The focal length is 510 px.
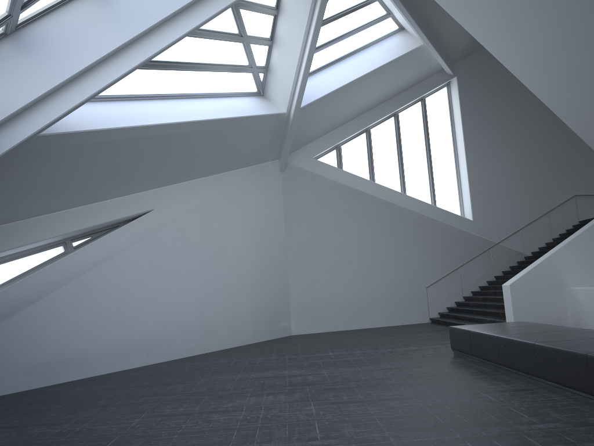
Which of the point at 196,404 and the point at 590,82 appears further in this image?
the point at 590,82

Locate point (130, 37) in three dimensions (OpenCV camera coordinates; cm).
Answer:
(-293, -325, 903)

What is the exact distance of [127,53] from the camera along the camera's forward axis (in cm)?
916

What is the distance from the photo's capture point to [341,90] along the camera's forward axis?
1717 centimetres

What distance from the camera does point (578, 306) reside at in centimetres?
1227

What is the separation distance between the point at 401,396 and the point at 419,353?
409cm

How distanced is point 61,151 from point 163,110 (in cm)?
308

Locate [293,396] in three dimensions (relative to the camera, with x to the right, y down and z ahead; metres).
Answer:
(-0.05, 2.40, 7.12)

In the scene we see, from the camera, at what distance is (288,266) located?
17.5 meters

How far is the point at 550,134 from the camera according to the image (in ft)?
71.2

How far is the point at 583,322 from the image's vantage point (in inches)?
477

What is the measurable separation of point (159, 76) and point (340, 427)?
9.50m

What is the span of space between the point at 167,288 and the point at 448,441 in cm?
906

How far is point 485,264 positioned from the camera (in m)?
19.8

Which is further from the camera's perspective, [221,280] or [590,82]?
[221,280]

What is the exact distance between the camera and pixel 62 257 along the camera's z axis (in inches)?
426

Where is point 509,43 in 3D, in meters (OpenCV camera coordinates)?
(5.04, -4.27, 12.24)

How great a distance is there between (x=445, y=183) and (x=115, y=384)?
15258 millimetres

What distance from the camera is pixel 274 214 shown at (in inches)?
674

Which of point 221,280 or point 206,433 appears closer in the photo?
point 206,433

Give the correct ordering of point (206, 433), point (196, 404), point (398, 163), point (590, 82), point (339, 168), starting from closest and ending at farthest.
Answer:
point (206, 433), point (196, 404), point (590, 82), point (339, 168), point (398, 163)

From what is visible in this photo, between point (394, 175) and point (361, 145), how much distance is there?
68.8 inches

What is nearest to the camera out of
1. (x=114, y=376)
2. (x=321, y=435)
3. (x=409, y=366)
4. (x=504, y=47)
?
(x=321, y=435)
